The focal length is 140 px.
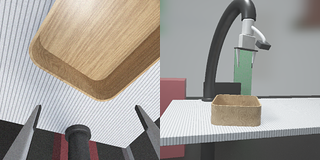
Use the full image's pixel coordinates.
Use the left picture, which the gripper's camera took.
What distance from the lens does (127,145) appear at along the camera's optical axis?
0.55 metres

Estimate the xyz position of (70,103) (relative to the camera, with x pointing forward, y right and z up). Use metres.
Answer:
(0.414, -0.028, -0.068)

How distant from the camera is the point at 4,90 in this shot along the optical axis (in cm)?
37.5

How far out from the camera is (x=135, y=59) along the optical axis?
0.31 meters

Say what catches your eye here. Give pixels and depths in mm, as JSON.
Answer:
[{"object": "bin", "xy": [109, 38], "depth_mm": 310}]

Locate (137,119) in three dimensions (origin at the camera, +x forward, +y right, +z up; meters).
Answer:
(0.472, 0.189, -0.131)

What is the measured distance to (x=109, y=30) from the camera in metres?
0.30

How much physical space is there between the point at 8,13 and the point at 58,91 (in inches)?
8.36

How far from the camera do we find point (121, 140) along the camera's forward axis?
1.750 feet

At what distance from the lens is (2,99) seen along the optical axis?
39.2 cm

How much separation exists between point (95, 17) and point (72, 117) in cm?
29.7

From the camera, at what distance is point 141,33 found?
308 millimetres

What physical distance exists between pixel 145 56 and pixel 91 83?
0.431 feet

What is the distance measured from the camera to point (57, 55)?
0.33m
